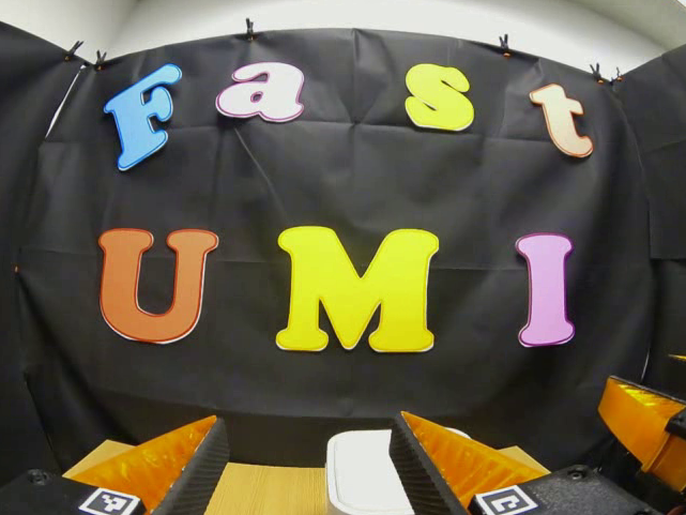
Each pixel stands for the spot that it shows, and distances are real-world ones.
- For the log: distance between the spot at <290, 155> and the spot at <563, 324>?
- 0.779 m
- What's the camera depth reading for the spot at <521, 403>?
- 0.686 m
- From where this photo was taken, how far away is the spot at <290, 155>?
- 0.713 m
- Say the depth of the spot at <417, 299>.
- 0.702 m
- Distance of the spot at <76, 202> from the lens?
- 0.621 m
